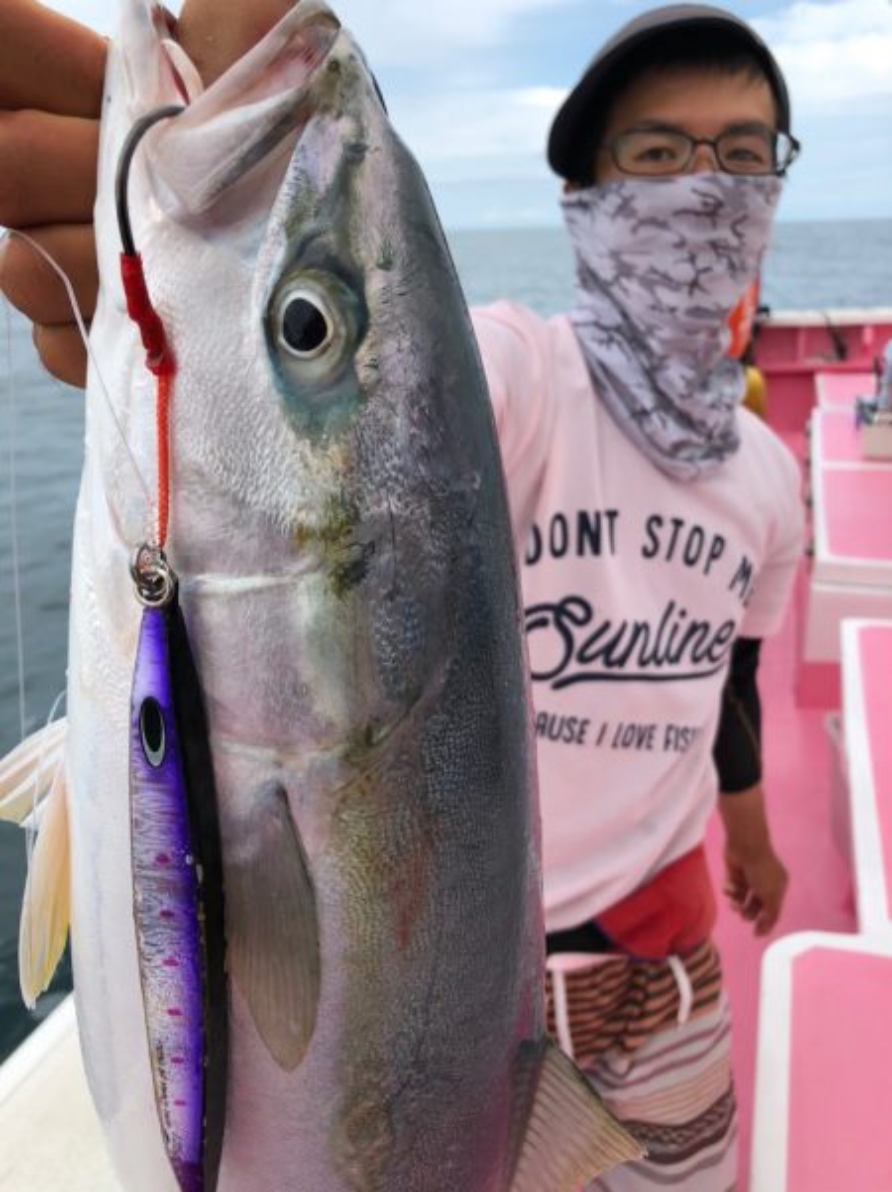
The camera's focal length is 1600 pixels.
Measure the straight-line distance from the striped shorts near column 655, row 1062 to the pink t-shirt near column 629, row 607. Use cm. Use a full sentence. Taking depth into account, the striped shorts near column 655, row 1062 and the pink t-shirt near column 629, row 607 are 47 centimetres apart.
